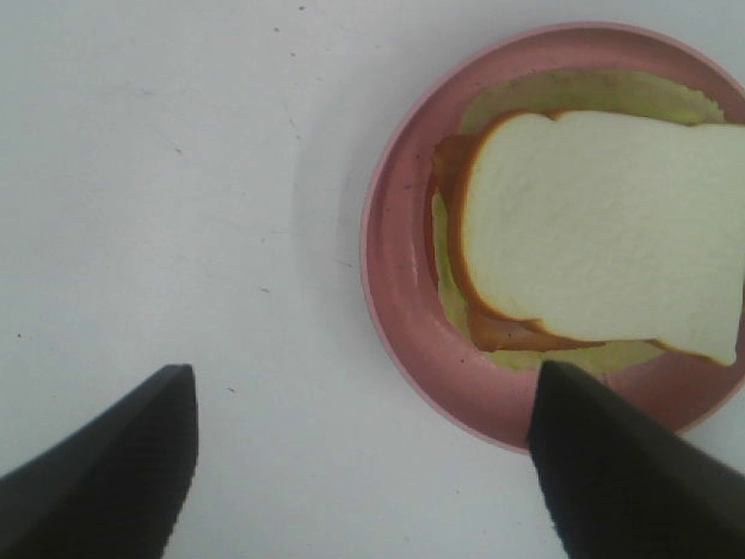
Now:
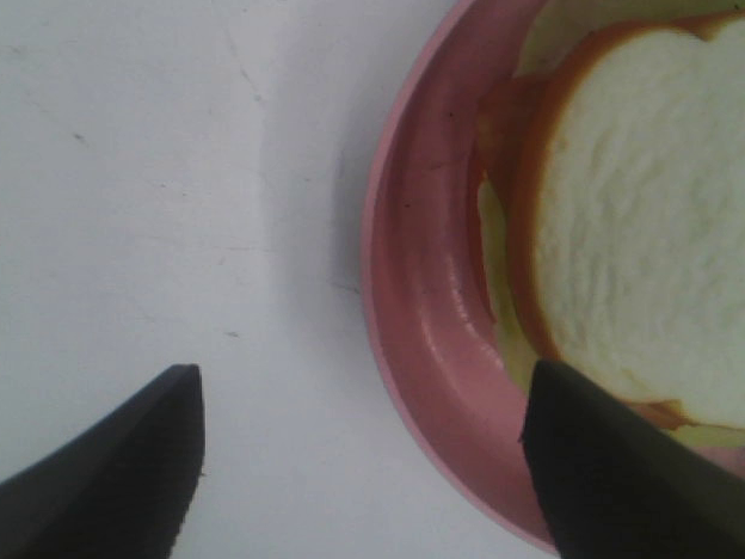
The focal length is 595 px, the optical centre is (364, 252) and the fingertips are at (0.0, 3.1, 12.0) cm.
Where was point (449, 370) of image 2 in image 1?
[409, 320]
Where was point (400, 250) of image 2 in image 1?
[382, 239]
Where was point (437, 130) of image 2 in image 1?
[409, 165]
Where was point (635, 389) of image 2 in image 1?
[516, 311]
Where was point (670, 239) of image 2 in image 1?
[535, 224]
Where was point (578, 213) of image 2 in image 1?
[486, 207]
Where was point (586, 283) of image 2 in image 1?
[489, 248]
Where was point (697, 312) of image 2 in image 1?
[551, 266]
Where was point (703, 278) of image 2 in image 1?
[553, 247]
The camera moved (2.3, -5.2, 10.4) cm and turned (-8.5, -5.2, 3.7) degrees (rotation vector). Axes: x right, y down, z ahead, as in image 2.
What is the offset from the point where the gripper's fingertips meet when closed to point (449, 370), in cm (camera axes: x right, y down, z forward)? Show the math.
Same point in image 1: (409, 320)
Lens distortion: small
With the camera's turn undone = (409, 320) rotated by (8.5, 5.2, -3.7) degrees = (465, 227)
Parallax in y = 227 - 370 = -143 px
Pixels from centre = 227 - 252 = -25 px
Depth = (focal length * move down - pixels from centre * move ahead) / parallax = (595 * (-5.2) - (-25) * 10.4) / (-143) = (-3094 - (-260)) / (-143) = -2834 / (-143) = 19.8 cm
Right of the camera = (x - centre x) * depth / focal length = (449 - 364) * 19.8 / 595 = 2.8 cm
Down from the camera = (y - centre y) * depth / focal length = (370 - 252) * 19.8 / 595 = 3.9 cm
Offset = (right, down, depth) - fingertips = (2.8, 3.9, 19.8) - (0.0, 3.1, 12.0) = (2.8, 0.8, 7.8) cm
Would the fingertips close on that exact spot? no
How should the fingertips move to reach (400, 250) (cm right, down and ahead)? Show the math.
Same point in image 1: (382, 239)
Lens distortion: small
With the camera's turn undone = (382, 239) rotated by (8.5, 5.2, -3.7) degrees = (433, 146)
Parallax in y = 146 - 250 = -104 px
Pixels from centre = 146 - 252 = -106 px
Depth = (focal length * move down - pixels from centre * move ahead) / parallax = (595 * (-5.2) - (-106) * 10.4) / (-104) = (-3094 - (-1102.4)) / (-104) = -1991.6 / (-104) = 19.1 cm
Right of the camera = (x - centre x) * depth / focal length = (400 - 364) * 19.1 / 595 = 1.2 cm
Down from the camera = (y - centre y) * depth / focal length = (250 - 252) * 19.1 / 595 = -0.1 cm
Offset = (right, down, depth) - fingertips = (1.2, -0.1, 19.1) - (0.0, 3.1, 12.0) = (1.2, -3.2, 7.1) cm
Would the fingertips close on that exact spot? no
